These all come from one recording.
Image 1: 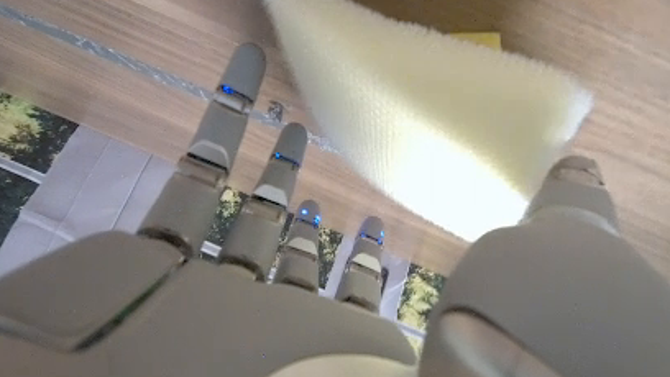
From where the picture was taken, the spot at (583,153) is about 6.3 in away.
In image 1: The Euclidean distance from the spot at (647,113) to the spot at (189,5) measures 7.7 in.
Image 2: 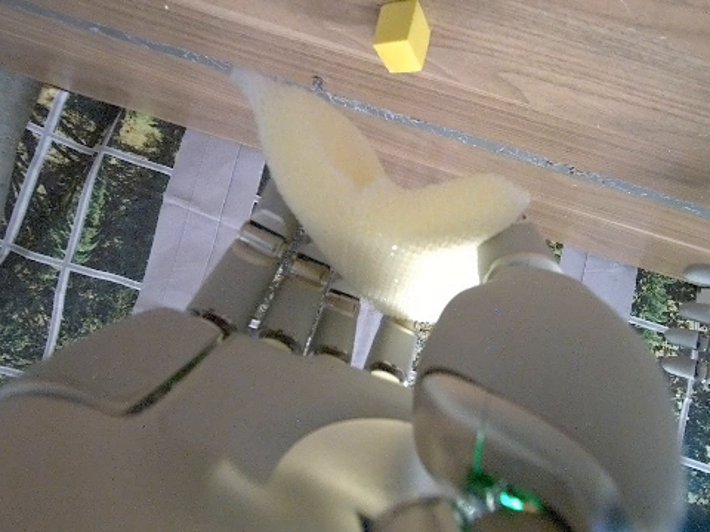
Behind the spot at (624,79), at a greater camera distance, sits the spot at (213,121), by 13.1 in.
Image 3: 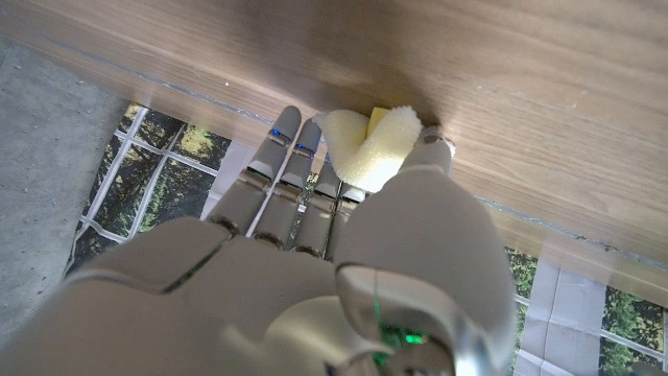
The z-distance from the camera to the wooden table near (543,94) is 3.4 in.
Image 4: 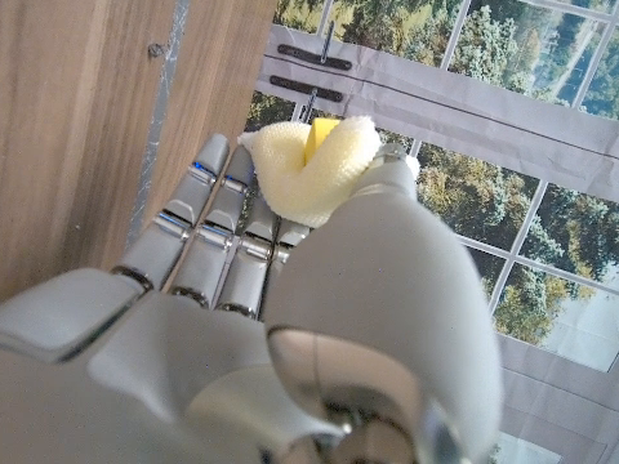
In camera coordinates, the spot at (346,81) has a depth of 18.4 in.
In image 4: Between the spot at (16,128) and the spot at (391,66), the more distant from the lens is the spot at (391,66).
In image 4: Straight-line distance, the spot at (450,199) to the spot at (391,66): 8.3 in.
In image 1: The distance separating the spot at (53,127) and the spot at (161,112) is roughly 10.8 in.
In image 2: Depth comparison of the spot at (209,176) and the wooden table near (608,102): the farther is the spot at (209,176).
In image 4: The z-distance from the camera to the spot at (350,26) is 18.3 in.
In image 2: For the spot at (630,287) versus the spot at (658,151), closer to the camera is the spot at (658,151).
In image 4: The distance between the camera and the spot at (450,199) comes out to 18.9 in.
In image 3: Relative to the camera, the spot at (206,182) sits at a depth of 20.4 in.
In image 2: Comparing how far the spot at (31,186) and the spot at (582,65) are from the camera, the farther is the spot at (31,186).
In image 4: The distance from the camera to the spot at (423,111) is 18.4 in.
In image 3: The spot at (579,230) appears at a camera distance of 8.4 in.
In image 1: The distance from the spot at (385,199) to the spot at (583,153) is 6.6 in.
